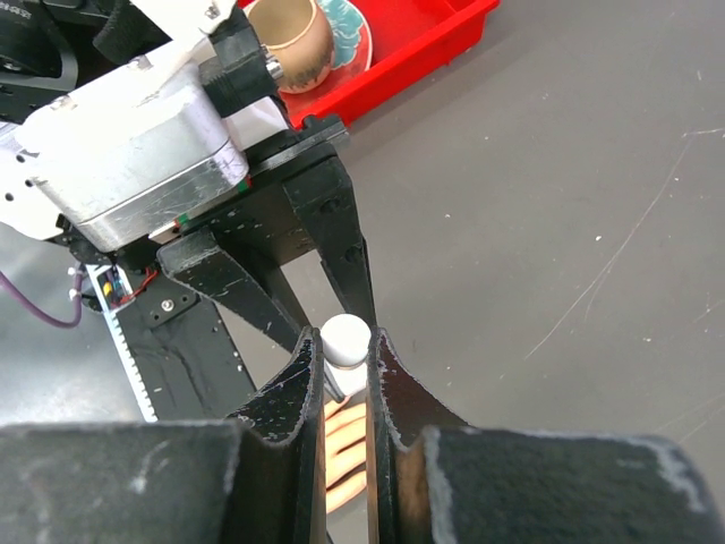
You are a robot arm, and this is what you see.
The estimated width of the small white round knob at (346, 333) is 1.4 cm.
